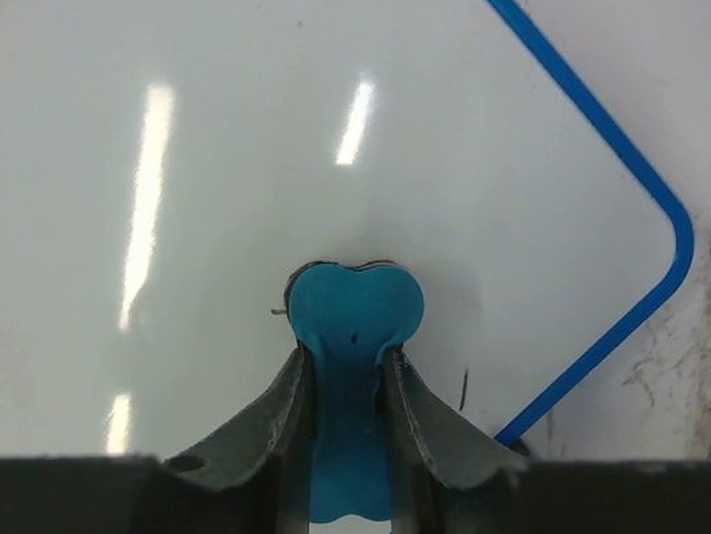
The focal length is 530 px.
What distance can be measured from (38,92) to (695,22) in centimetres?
24.4

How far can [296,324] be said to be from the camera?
136 mm

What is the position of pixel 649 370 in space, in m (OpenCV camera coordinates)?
(0.101, 0.035, 0.177)

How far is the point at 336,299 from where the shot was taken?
0.138 metres

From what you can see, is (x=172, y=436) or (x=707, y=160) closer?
(x=172, y=436)

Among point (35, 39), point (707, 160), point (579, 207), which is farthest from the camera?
point (707, 160)

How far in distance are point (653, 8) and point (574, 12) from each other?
0.032 m

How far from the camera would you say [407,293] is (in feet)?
0.465

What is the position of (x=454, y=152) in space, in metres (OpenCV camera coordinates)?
(0.030, -0.035, 0.161)

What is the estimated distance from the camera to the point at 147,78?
0.151 m

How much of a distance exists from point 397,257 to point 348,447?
59mm

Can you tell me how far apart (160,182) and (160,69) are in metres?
0.032

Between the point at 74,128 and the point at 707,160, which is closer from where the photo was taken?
the point at 74,128

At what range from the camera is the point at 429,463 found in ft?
0.236

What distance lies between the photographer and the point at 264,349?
16.4 cm

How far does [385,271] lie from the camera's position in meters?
0.141

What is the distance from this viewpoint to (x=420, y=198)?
0.162 metres

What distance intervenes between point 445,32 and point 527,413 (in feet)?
0.412

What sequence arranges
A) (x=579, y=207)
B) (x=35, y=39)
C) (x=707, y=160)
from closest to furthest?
1. (x=35, y=39)
2. (x=579, y=207)
3. (x=707, y=160)

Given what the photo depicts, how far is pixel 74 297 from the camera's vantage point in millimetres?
157

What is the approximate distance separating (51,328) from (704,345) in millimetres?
209

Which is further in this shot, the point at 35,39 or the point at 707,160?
the point at 707,160

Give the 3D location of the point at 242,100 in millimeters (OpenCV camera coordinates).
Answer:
(-33, -48, 154)
